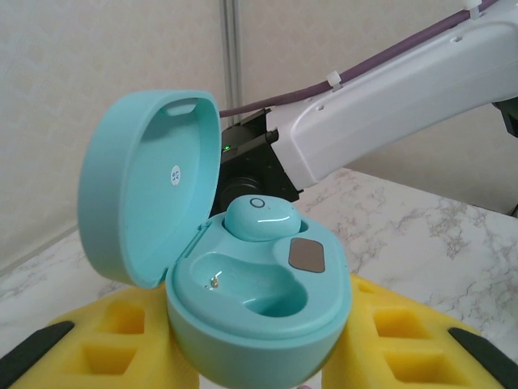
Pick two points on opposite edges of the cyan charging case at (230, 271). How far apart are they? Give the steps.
Actual span ≈ 6.9 cm
Endpoints: (100, 122), (317, 369)
Apparent span = √((317 − 100)² + (369 − 122)²) = 329 px
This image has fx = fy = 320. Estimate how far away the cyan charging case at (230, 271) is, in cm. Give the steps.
Distance from the camera = focal length × actual span / apparent span = 320 × 6.9 / 329 = 6.7 cm
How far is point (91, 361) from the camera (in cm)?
6.3
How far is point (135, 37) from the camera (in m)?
0.608
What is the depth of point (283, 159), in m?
0.236
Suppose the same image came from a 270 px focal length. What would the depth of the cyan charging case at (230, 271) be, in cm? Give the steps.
Distance from the camera = focal length × actual span / apparent span = 270 × 6.9 / 329 = 5.7 cm
